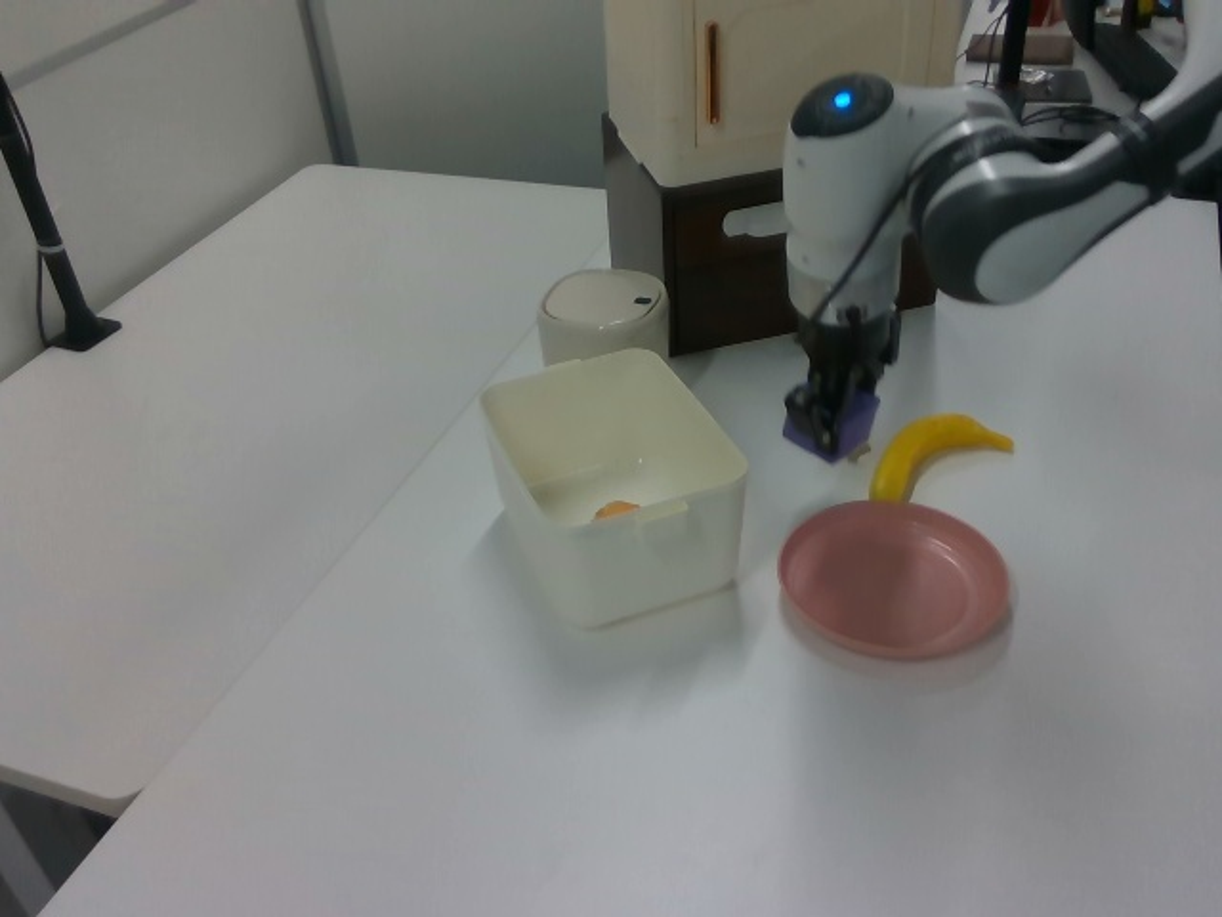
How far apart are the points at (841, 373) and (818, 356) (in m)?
0.036
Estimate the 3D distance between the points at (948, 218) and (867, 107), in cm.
9.3
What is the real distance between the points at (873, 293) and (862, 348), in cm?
6.3
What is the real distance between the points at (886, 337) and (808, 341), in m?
0.065
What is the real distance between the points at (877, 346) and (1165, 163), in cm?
26.2
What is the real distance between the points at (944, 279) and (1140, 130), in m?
0.151
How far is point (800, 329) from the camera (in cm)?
96.3
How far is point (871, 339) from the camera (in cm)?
93.9
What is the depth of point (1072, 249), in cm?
77.8
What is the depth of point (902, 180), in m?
0.839
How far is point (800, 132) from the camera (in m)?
0.810
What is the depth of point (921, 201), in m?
0.819
